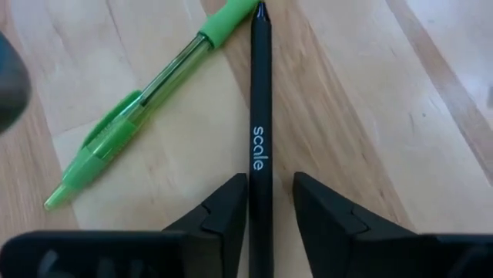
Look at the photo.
claw alignment to the green pen located at [132, 123]:
Left by 6 centimeters and up by 3 centimeters.
